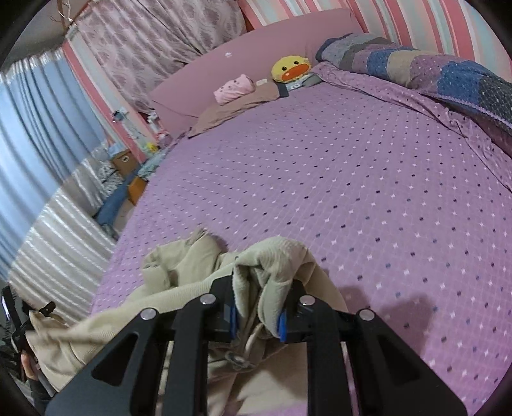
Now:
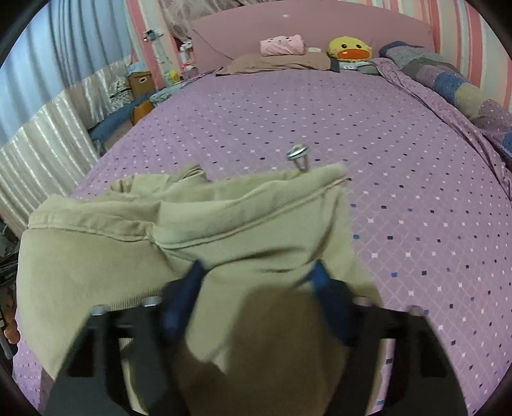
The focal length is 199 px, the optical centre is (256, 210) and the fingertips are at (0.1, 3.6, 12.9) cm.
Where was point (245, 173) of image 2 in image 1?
[237, 220]
